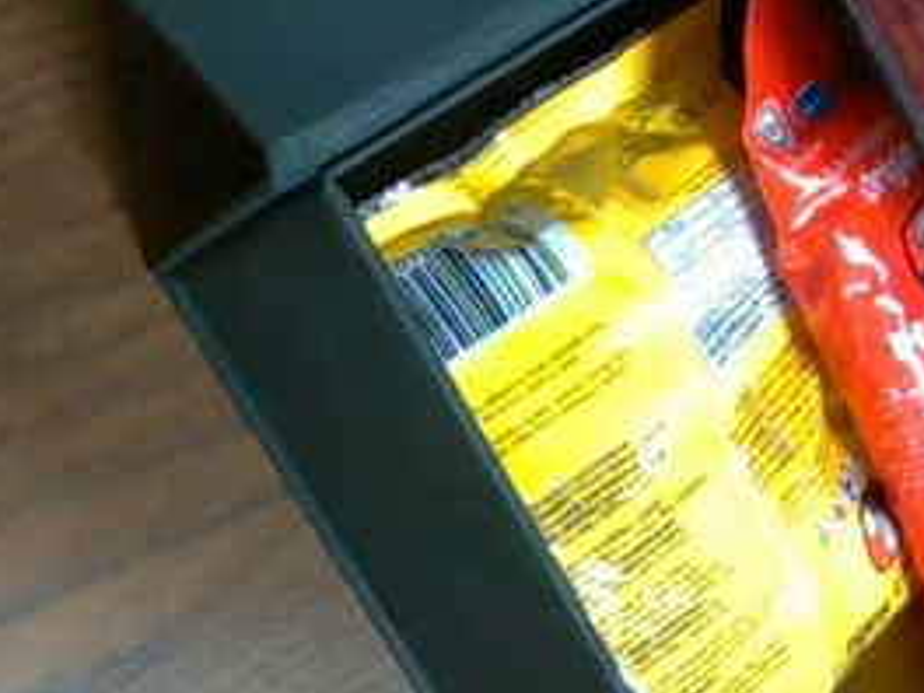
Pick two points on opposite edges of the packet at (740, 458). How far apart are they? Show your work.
Physical span ≈ 12.2 cm
Edges: (532, 106), (856, 654)
Span in the image = √((856 - 532)² + (654 - 106)²) = 637 px
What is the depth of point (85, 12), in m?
0.206
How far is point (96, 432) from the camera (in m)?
0.207
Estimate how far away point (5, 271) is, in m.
0.201
